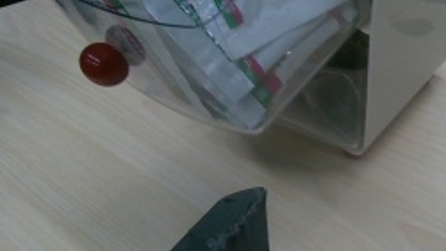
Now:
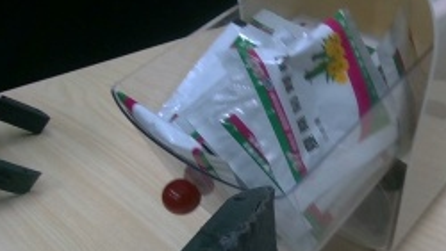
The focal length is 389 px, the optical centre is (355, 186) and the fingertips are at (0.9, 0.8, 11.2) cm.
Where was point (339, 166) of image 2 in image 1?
[282, 17]
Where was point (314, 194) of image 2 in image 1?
[253, 46]
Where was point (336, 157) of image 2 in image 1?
[277, 6]
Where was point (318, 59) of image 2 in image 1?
out of view
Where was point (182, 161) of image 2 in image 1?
[87, 3]
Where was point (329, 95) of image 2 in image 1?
out of view
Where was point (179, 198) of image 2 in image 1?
[100, 64]
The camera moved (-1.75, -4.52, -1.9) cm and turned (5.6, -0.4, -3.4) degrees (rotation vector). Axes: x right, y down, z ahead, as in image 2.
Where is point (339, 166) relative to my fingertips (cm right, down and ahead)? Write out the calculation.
Same point in image 1: (282, 17)
Lens distortion: small
Corrected for the turn = (282, 17) rotated by (-5.6, 0.4, 3.4) degrees = (296, 57)
Parallax in y = 57 - 166 = -109 px
Pixels from centre = 57 - 186 = -129 px
Depth = (focal length · move down - pixels from centre · move ahead) / parallax = (389 · (-4.52) - (-129) · (-1.9)) / (-109) = (-1758.28 - 245.1) / (-109) = -2003.38 / (-109) = 18.4 cm
Right of the camera = (x - centre x) · depth / focal length = (339 - 355) · 18.4 / 389 = -0.8 cm
Down from the camera = (y - centre y) · depth / focal length = (166 - 186) · 18.4 / 389 = -0.9 cm
From the fingertips = (right, down, depth) - fingertips = (-0.8, -0.9, 18.4) - (0.9, 0.8, 11.2) = (-1.7, -1.7, 7.2) cm
Is that point where the fingertips would close? no
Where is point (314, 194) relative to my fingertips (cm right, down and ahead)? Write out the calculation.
Same point in image 1: (253, 46)
Lens distortion: small
Corrected for the turn = (253, 46) rotated by (-5.6, 0.4, 3.4) degrees = (266, 82)
Parallax in y = 82 - 194 = -112 px
Pixels from centre = 82 - 186 = -104 px
Depth = (focal length · move down - pixels from centre · move ahead) / parallax = (389 · (-4.52) - (-104) · (-1.9)) / (-112) = (-1758.28 - 197.6) / (-112) = -1955.88 / (-112) = 17.5 cm
Right of the camera = (x - centre x) · depth / focal length = (314 - 355) · 17.5 / 389 = -1.8 cm
Down from the camera = (y - centre y) · depth / focal length = (194 - 186) · 17.5 / 389 = 0.4 cm
From the fingertips = (right, down, depth) - fingertips = (-1.8, 0.4, 17.5) - (0.9, 0.8, 11.2) = (-2.7, -0.4, 6.3) cm
Is that point where the fingertips would close? no
